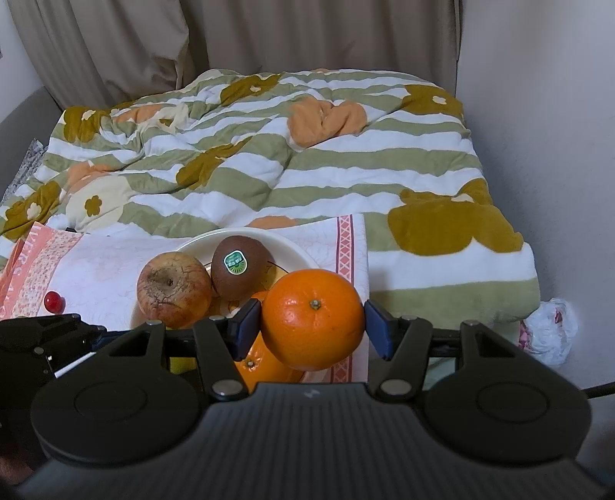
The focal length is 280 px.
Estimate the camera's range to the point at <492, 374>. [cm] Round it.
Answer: I'd estimate 5 centimeters.
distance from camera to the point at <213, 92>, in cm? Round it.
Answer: Maybe 95 centimeters.
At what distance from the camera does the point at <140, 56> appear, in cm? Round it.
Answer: Maybe 96 centimeters.
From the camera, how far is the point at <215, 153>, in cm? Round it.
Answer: About 71 centimeters from the camera.
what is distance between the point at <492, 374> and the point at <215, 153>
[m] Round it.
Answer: About 0.76 meters.
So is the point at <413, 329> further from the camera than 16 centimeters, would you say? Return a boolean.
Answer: False
